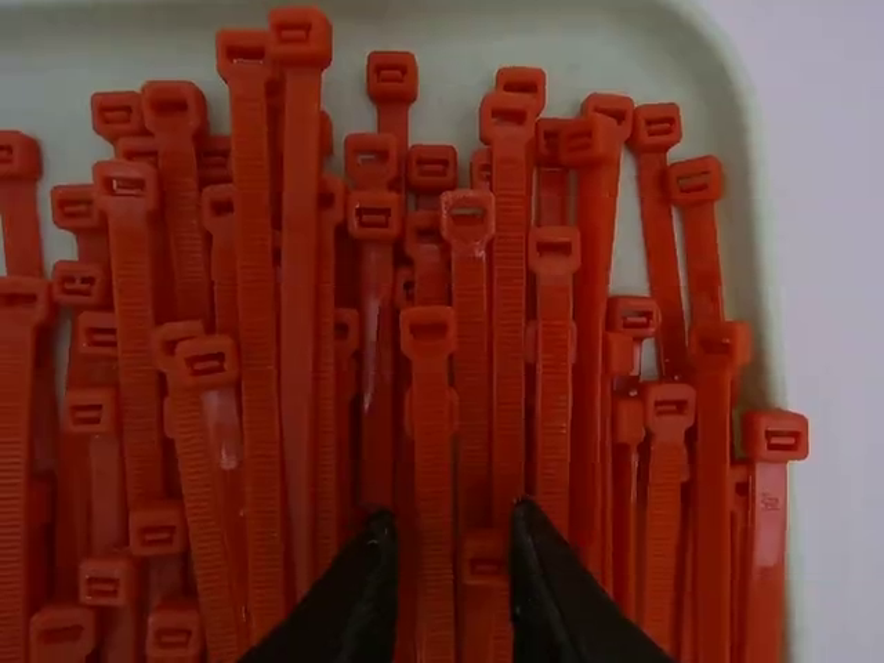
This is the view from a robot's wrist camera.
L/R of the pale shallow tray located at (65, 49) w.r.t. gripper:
left
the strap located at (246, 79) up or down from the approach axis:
up
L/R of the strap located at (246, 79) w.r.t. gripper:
left
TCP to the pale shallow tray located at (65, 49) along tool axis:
1.6 inches
